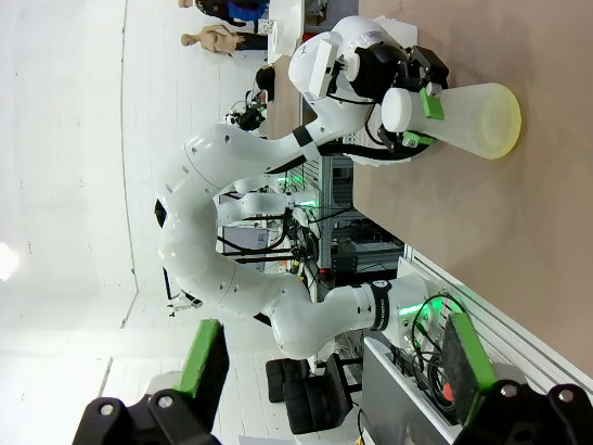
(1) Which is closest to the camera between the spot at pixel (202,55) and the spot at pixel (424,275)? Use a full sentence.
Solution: Between the spot at pixel (424,275) and the spot at pixel (202,55), the nearer to the camera turns out to be the spot at pixel (424,275).
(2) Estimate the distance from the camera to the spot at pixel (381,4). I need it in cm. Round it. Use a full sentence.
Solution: Along the camera's viewing axis, the spot at pixel (381,4) is 79 cm out.
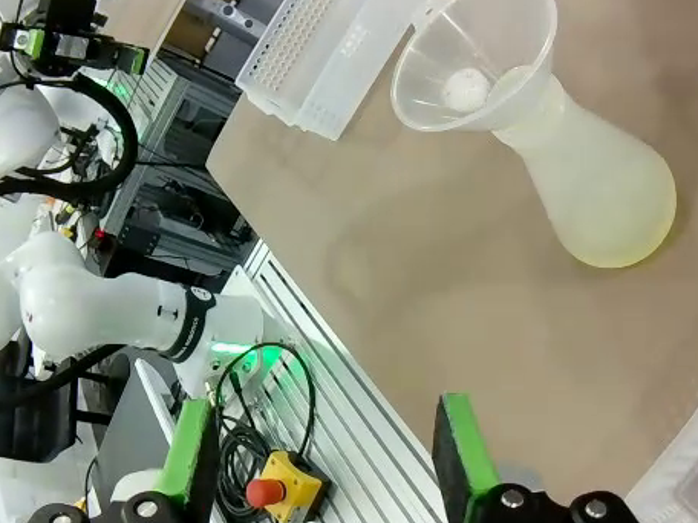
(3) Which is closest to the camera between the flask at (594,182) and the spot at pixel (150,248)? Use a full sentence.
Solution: Between the spot at pixel (150,248) and the flask at (594,182), the nearer to the camera turns out to be the flask at (594,182).
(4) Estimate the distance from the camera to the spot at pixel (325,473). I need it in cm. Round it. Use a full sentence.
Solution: Along the camera's viewing axis, the spot at pixel (325,473) is 73 cm out.
